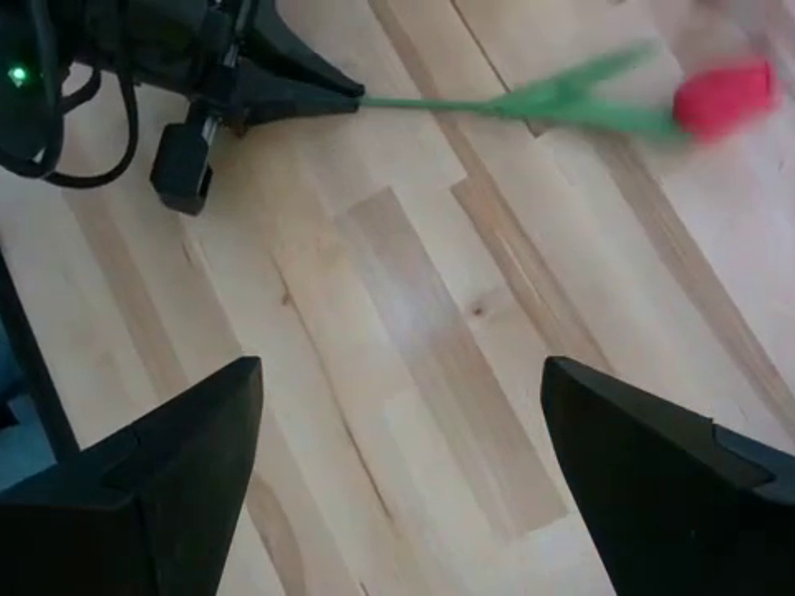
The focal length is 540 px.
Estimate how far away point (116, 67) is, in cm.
28.6
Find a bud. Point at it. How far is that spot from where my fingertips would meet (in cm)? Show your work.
Where the fingertips would meet: pixel (417, 383), depth ~ 10.9 cm
Bud: pixel (719, 93), depth ~ 28.9 cm
Ahead = object depth - fingertip depth = 28.9 - 10.9 = 18.0 cm
Right of the fingertips ~ 18.2 cm
Down from the fingertips ~ -12.6 cm
Distance = sqrt(ahead**2 + right**2 + down**2) = sqrt(18.0**2 + 18.2**2 + (-12.6)**2) = 28.5 cm
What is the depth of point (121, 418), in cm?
37.0
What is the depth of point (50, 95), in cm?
25.5
